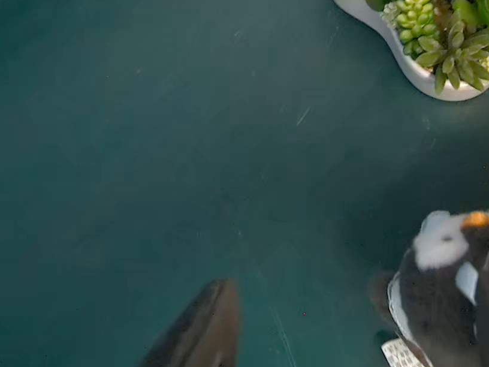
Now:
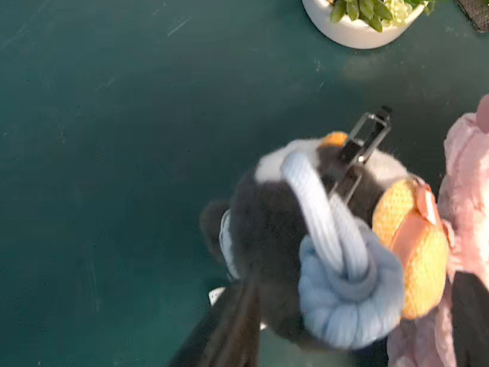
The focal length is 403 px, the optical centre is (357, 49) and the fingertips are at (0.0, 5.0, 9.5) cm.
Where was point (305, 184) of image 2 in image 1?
[463, 271]
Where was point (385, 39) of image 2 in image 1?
[484, 89]
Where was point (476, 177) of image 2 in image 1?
out of view
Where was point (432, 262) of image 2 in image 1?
out of view
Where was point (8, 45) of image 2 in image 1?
[182, 162]
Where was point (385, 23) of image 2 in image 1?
[485, 82]
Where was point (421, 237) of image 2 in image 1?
out of view
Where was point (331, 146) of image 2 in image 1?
[474, 227]
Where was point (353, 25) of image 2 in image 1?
[457, 89]
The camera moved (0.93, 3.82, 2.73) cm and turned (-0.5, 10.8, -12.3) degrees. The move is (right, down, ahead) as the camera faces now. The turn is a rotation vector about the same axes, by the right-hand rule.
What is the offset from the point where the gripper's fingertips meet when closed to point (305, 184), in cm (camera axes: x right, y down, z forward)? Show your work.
Match in image 1: (463, 271)
Lens distortion: small, but non-square pixels can throw off triangulation
Estimated depth ≈ 11.4 cm
Right of the camera ≈ -1.4 cm
Down from the camera ≈ 3.5 cm
Offset = (right, down, depth) - fingertips = (-1.4, 3.5, 11.4) - (0.0, 5.0, 9.5) = (-1.4, -1.5, 1.9) cm
Would the fingertips close on that exact spot? no
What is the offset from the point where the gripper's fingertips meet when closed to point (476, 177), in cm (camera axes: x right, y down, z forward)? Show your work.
Match in image 1: out of view, so can't triangulate
Estimated depth ≈ 15.4 cm
Right of the camera ≈ 4.6 cm
Down from the camera ≈ 4.6 cm
Offset = (right, down, depth) - fingertips = (4.6, 4.6, 15.4) - (0.0, 5.0, 9.5) = (4.6, -0.4, 5.9) cm
Would the fingertips close on that exact spot? no
